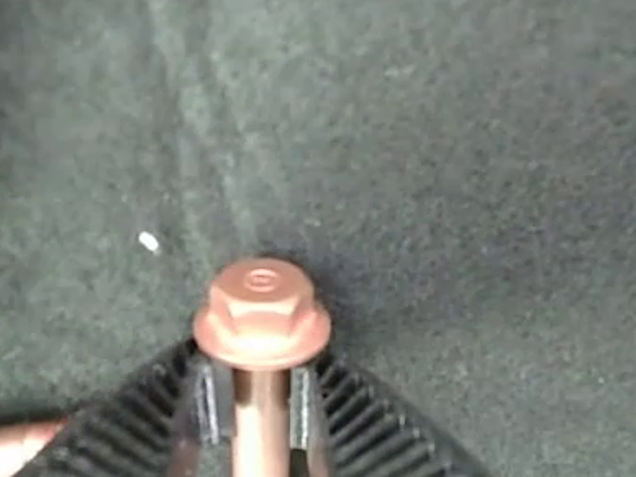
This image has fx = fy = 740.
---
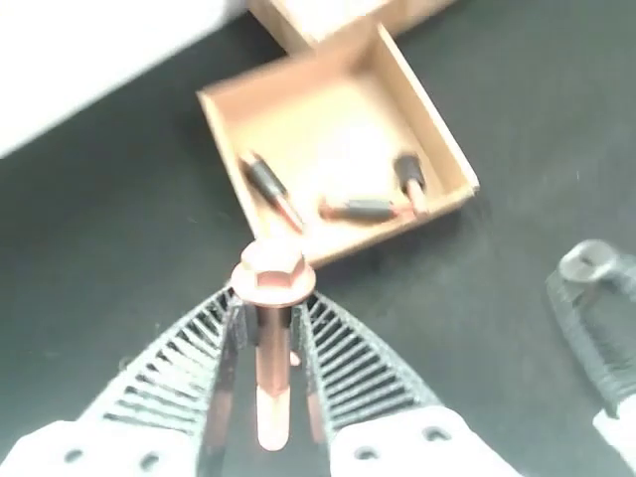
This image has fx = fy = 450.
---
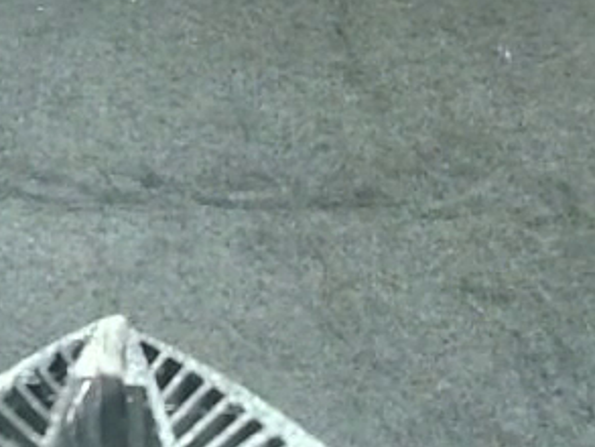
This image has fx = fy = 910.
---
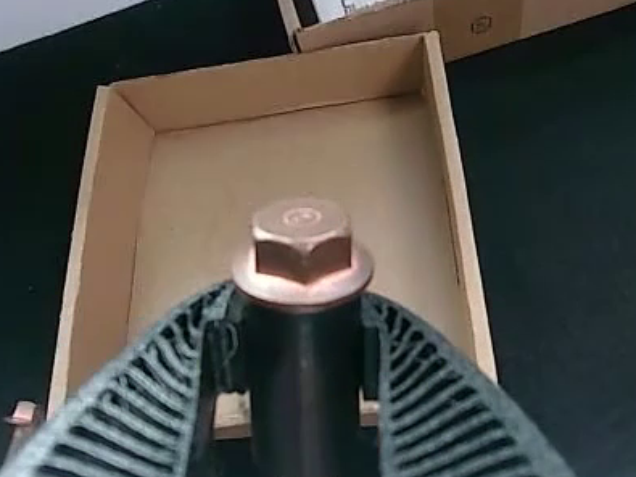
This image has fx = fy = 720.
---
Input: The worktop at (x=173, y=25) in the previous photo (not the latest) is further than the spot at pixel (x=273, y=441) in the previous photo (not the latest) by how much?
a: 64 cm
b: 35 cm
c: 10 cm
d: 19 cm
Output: d: 19 cm
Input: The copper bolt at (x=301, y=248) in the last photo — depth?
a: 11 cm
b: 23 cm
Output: a: 11 cm
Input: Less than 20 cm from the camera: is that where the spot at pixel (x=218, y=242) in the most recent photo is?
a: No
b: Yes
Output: a: No
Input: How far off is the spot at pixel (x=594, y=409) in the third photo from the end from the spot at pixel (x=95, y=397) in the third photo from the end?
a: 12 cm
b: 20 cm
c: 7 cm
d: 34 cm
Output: d: 34 cm
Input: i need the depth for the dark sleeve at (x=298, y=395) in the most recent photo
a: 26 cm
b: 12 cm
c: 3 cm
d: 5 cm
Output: b: 12 cm
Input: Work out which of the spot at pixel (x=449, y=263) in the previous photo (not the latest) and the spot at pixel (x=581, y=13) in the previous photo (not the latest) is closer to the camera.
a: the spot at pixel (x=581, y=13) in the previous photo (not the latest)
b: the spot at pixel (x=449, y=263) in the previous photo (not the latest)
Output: b: the spot at pixel (x=449, y=263) in the previous photo (not the latest)
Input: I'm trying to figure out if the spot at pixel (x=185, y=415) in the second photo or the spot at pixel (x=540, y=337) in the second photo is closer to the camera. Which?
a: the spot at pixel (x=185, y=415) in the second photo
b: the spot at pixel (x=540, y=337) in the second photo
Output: a: the spot at pixel (x=185, y=415) in the second photo
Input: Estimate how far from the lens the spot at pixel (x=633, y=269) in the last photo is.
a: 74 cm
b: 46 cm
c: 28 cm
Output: c: 28 cm
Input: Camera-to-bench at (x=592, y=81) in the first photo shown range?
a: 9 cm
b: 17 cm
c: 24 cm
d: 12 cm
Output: d: 12 cm
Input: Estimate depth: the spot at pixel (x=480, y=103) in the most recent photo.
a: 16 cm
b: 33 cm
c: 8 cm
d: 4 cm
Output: b: 33 cm
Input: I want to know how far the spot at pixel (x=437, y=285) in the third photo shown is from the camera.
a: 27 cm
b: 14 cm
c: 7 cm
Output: a: 27 cm
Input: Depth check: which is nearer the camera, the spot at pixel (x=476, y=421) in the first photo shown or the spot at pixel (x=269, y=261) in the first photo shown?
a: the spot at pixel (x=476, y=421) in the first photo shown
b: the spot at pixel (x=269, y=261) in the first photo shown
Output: b: the spot at pixel (x=269, y=261) in the first photo shown
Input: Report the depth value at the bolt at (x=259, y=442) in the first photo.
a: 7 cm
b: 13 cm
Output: b: 13 cm
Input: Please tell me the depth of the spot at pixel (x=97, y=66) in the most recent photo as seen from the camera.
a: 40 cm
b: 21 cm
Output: a: 40 cm
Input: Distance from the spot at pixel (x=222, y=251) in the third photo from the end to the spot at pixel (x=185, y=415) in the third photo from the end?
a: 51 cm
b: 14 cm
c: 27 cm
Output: c: 27 cm
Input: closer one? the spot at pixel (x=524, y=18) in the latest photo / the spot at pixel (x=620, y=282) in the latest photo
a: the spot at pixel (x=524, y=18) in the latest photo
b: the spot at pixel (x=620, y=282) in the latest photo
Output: b: the spot at pixel (x=620, y=282) in the latest photo
